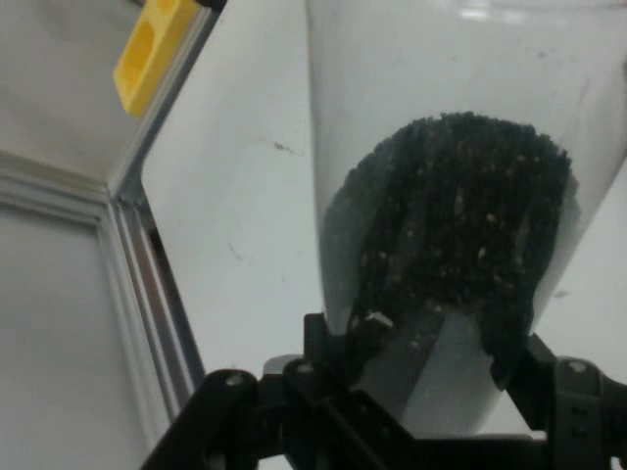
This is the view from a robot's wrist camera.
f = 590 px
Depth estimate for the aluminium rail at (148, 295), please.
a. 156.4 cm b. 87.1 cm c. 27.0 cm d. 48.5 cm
b

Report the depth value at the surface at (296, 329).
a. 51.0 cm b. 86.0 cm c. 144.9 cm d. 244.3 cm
a

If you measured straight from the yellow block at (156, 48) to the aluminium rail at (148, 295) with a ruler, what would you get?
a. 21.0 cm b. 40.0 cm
b

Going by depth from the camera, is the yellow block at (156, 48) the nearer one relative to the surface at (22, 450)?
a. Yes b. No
b

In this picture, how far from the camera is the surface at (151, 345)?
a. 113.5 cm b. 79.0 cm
b

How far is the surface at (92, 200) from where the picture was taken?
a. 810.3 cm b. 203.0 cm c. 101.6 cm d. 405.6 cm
c

